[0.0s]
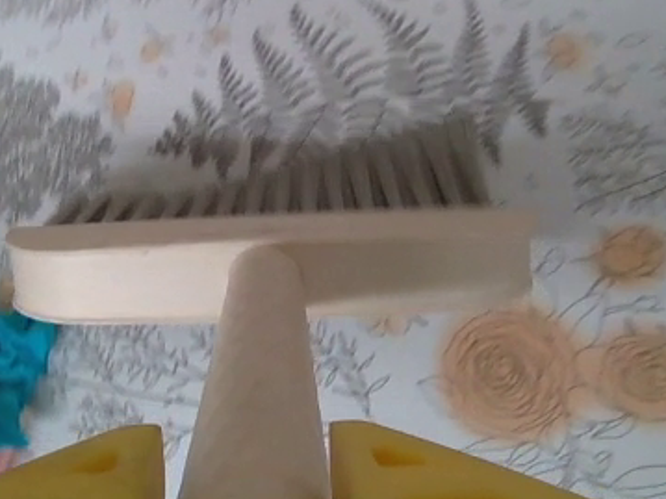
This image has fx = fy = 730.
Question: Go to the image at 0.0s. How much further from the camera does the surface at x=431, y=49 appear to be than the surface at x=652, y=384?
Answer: 5.1 cm

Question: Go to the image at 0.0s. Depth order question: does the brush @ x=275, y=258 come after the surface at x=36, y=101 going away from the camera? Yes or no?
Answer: no

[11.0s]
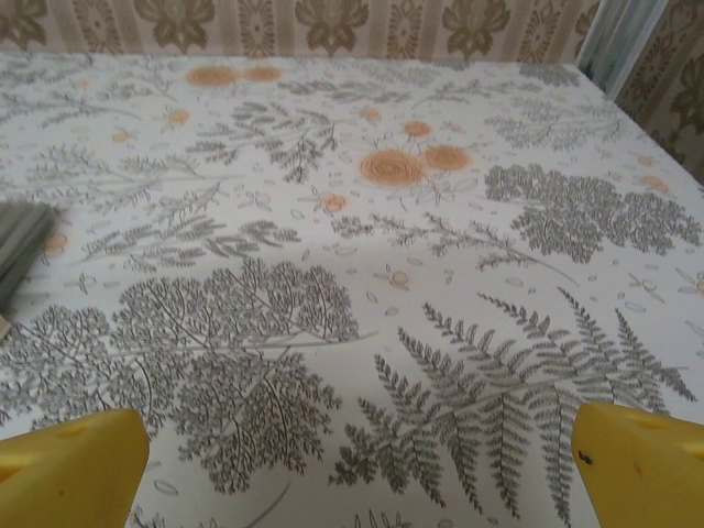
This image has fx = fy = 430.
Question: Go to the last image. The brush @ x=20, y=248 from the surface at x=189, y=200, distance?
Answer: 8.3 cm

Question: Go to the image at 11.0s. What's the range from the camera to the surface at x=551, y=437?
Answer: 16.5 cm

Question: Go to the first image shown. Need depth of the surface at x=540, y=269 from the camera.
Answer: 25.8 cm

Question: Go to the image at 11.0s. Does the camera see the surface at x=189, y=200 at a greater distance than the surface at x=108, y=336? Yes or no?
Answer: yes

